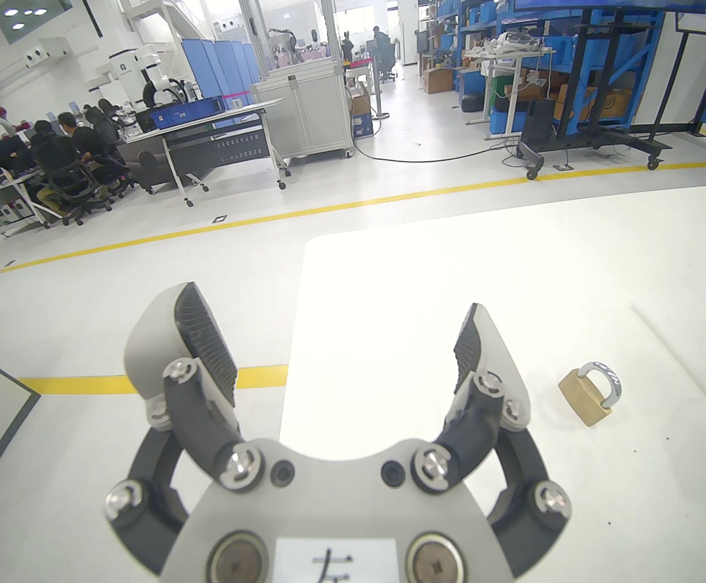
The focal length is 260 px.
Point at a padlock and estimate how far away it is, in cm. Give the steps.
Position in the image: (590, 394)
Edges: (577, 369), (610, 412)
Span in the image = √((610 - 577)² + (412 - 369)²) = 54 px
Real span ≈ 4.3 cm
Depth = focal length × real span / span in the image = 260 × 4.3 / 54 = 20.7 cm
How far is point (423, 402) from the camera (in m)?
0.276
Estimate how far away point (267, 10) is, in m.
2.442
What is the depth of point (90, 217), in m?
3.307
